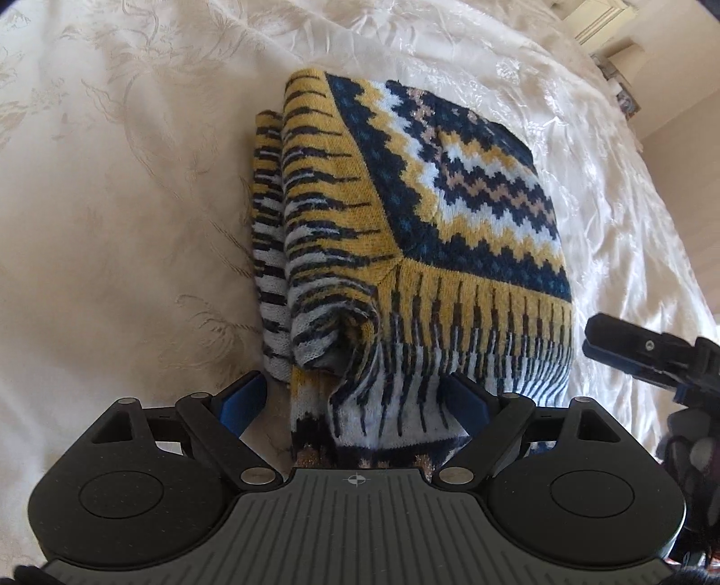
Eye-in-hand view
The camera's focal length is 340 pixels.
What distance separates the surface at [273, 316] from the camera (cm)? 14.2 cm.
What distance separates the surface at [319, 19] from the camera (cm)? 21.4 cm.
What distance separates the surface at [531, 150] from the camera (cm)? 31.8 cm.
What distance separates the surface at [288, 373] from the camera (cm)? 13.6 cm.
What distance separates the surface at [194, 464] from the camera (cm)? 6.1 cm.
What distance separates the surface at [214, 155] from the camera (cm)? 15.4 cm.
